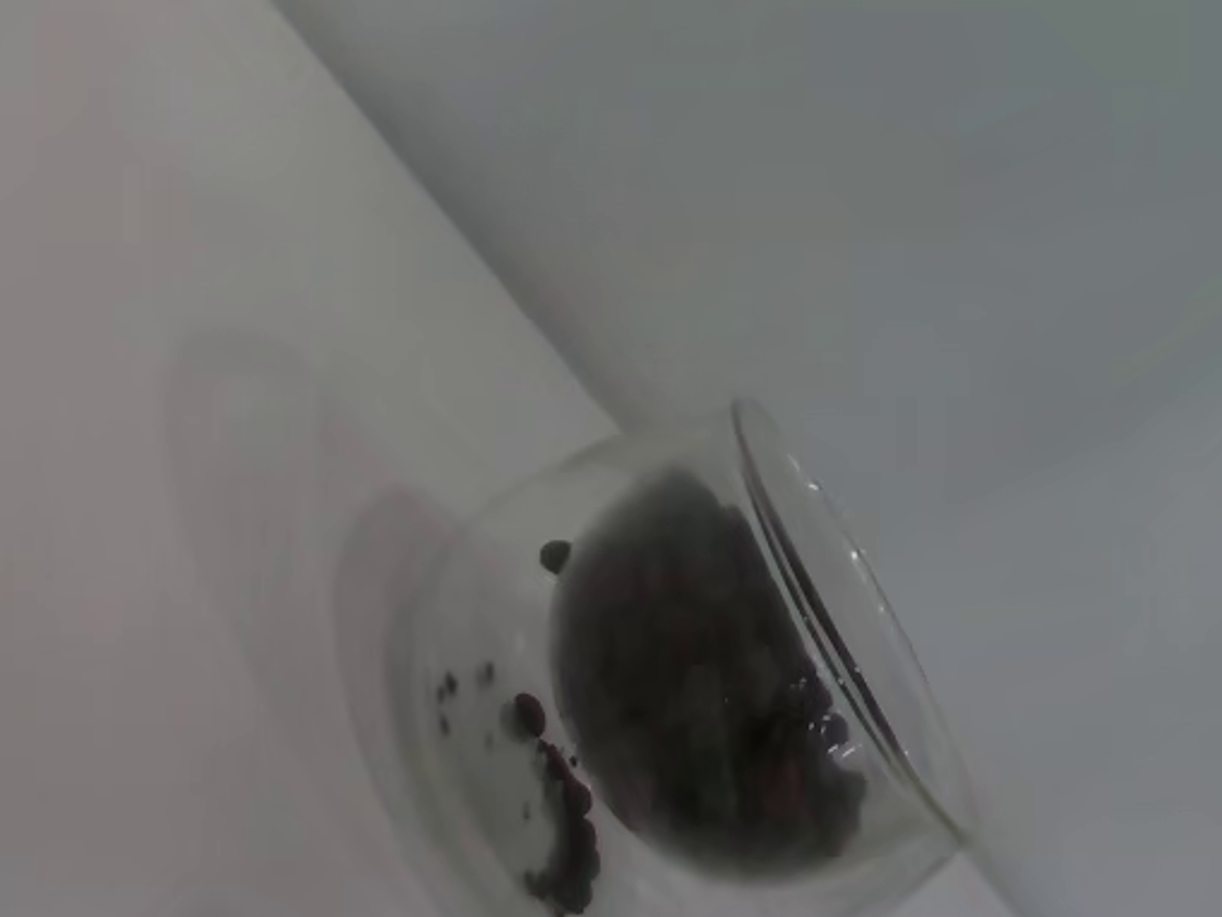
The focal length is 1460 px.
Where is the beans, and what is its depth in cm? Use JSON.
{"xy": [687, 694], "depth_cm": 22.5}
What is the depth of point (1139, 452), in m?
0.58
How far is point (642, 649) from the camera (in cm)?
23.1
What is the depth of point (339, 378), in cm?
31.5
